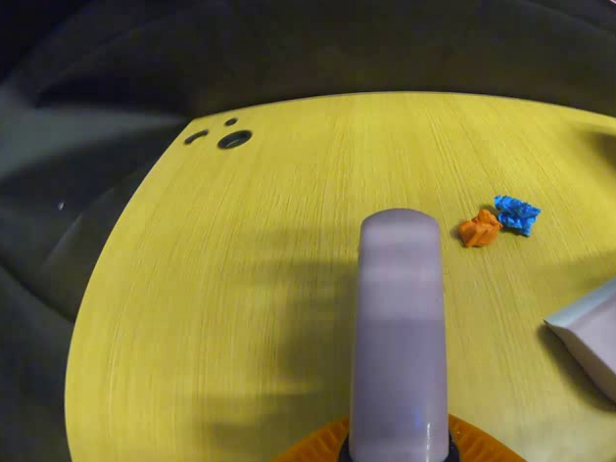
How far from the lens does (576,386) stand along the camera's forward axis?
135 millimetres

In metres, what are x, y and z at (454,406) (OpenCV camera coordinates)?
(0.090, 0.130, 0.157)

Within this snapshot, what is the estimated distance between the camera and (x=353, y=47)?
1.276 feet

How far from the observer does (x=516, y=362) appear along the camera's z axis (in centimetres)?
16.4

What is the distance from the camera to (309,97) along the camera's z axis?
0.504 meters

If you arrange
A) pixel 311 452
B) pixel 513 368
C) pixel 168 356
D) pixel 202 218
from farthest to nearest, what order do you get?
pixel 202 218
pixel 168 356
pixel 513 368
pixel 311 452

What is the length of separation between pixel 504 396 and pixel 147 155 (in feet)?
2.210

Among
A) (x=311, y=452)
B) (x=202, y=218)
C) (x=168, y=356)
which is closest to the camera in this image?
(x=311, y=452)

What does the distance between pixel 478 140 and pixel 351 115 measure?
0.606 ft

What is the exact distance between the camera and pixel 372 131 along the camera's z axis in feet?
1.286

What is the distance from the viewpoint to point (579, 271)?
196 millimetres

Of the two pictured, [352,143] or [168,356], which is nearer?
[168,356]

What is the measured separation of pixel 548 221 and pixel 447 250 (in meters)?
0.120

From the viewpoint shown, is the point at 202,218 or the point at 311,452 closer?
the point at 311,452

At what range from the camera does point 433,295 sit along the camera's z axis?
10.8 centimetres

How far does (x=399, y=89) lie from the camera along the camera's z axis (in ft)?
1.514

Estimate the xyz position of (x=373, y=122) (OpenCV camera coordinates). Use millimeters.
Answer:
(81, -173, 408)

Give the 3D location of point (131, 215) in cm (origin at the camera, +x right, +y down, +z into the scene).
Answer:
(-24.8, -3.4, 38.7)

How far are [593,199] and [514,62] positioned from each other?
11.14 inches

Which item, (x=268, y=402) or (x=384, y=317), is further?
(x=268, y=402)

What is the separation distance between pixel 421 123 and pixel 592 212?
256mm

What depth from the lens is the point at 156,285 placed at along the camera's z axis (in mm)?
289

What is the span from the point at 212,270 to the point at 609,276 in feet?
1.227
